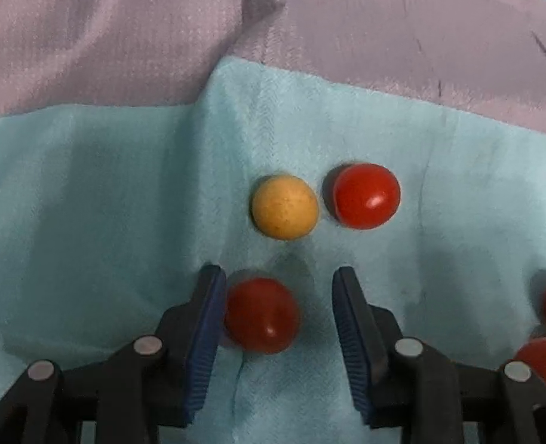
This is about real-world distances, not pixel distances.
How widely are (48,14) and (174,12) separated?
7.6cm

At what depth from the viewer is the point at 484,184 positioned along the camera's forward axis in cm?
17.3

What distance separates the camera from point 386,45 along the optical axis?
0.550 ft

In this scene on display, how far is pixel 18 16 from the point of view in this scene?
5.70 inches

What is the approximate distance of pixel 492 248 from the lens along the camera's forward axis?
0.165 meters

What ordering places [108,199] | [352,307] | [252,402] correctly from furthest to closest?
[108,199]
[252,402]
[352,307]

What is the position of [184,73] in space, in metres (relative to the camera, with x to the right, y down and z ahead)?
(-0.047, -0.077, 0.177)

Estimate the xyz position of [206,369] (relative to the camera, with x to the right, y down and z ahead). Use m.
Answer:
(-0.017, 0.038, 0.088)

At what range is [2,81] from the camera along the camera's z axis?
0.519 feet

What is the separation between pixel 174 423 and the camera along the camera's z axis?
71 millimetres

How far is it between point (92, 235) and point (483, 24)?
274 millimetres

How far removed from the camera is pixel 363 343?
86mm

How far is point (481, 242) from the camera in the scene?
0.166 meters

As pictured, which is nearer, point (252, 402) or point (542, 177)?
point (252, 402)

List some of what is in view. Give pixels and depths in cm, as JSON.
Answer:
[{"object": "small red tomato", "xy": [261, 315], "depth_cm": 12.4}, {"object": "yellow fruit", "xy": [284, 207], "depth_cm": 13.8}]

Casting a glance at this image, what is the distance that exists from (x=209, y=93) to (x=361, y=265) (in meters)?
0.096

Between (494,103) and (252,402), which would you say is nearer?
(252,402)

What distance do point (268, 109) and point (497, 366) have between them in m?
0.163
